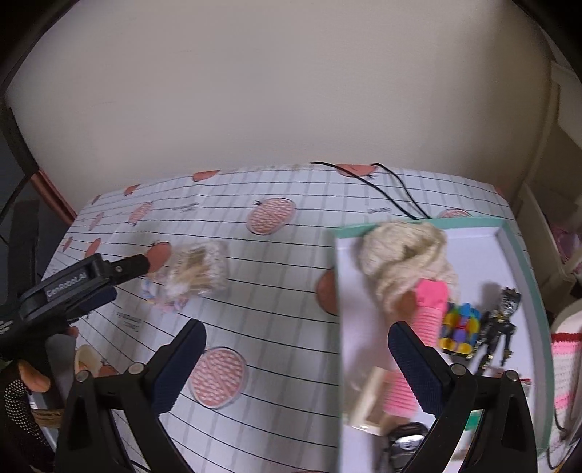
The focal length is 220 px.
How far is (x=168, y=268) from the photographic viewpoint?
0.282m

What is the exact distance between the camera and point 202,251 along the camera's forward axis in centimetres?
24.5

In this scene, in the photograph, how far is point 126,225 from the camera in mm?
383

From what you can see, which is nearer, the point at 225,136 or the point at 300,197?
the point at 300,197

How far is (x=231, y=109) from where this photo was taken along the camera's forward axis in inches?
12.82

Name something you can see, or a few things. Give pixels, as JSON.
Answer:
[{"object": "green tray", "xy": [527, 277]}]

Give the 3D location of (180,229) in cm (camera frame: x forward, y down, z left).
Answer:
(32.5, -4.2, 18.4)

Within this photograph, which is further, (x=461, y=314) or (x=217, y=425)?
(x=217, y=425)

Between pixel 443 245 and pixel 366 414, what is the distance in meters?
0.148

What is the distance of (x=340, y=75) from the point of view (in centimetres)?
24.5

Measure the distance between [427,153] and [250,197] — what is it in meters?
0.312

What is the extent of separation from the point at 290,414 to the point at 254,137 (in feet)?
1.385

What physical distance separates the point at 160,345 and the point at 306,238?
0.221 m

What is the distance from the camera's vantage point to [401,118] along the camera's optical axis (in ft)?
0.903

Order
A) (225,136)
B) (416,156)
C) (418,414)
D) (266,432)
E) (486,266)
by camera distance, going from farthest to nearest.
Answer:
1. (225,136)
2. (416,156)
3. (486,266)
4. (266,432)
5. (418,414)

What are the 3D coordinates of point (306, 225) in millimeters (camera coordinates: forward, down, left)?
(276, -37, -14)

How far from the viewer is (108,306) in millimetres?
266

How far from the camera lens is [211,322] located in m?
0.224
